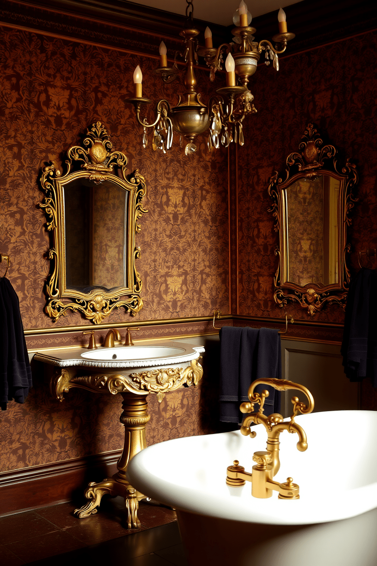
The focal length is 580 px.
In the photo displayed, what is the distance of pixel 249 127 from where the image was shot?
388 cm

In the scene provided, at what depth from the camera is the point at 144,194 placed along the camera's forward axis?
353 centimetres

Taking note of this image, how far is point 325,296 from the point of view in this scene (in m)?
3.42

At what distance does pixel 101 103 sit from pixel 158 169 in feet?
1.74

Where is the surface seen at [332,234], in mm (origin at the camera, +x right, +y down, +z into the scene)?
(839, -283, 3354)

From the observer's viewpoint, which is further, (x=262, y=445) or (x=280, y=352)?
(x=280, y=352)

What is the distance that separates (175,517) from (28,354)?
3.82 feet

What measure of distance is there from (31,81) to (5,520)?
2.32 m

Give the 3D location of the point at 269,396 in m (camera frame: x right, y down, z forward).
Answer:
(0.49, 0.69, 3.47)

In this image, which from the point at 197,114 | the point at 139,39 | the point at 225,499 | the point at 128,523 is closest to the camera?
the point at 225,499

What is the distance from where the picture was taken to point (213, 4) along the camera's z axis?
3410 millimetres

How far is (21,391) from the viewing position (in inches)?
111

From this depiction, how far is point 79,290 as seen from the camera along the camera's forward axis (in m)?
3.29

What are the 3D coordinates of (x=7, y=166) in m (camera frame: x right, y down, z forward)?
(-0.96, -0.62, 3.05)

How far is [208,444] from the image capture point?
2.08 metres

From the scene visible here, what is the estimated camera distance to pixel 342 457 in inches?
94.1

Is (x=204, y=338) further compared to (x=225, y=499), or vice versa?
(x=204, y=338)

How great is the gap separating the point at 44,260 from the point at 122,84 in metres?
1.16

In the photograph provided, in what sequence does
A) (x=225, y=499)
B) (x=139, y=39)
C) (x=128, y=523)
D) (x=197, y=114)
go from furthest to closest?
(x=139, y=39) → (x=128, y=523) → (x=197, y=114) → (x=225, y=499)

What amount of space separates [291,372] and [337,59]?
1.89 metres

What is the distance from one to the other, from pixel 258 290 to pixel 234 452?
1870mm

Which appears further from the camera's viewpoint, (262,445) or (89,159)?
(89,159)

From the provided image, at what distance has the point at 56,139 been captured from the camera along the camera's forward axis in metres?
3.20
